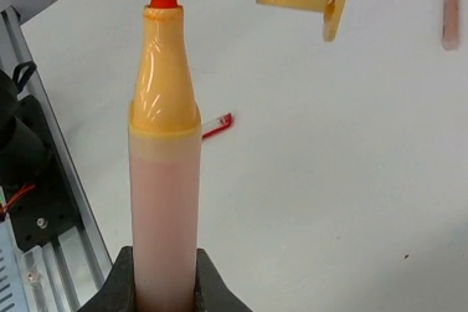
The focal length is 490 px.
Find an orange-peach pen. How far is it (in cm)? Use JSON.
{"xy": [164, 111], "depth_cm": 8.4}
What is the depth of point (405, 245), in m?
0.351
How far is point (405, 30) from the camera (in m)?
0.432
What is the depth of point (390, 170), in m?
0.380
